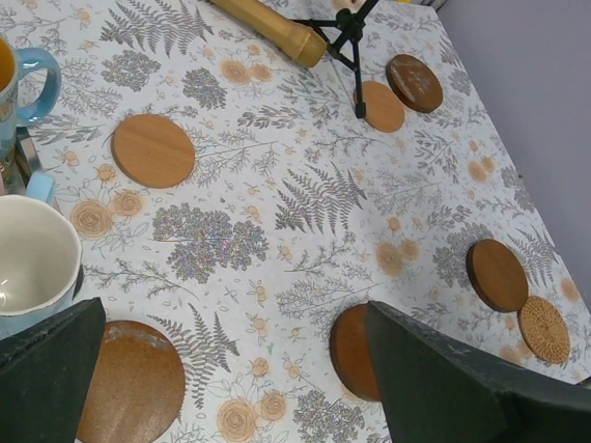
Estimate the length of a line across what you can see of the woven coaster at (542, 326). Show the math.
True size ≈ 9.8 cm
Edge pixels: (529, 299), (561, 363)
Size in the image = √((561 − 529)² + (363 − 299)²) = 72 px
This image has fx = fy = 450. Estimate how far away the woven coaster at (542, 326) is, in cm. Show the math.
Depth = focal length × true size ÷ size in the image = 450 × 9.8 ÷ 72 = 61.2 cm
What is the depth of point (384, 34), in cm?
75.7
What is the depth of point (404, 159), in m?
0.657
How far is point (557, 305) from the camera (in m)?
0.680
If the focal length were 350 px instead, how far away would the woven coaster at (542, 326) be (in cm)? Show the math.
Depth = focal length × true size ÷ size in the image = 350 × 9.8 ÷ 72 = 47.6 cm
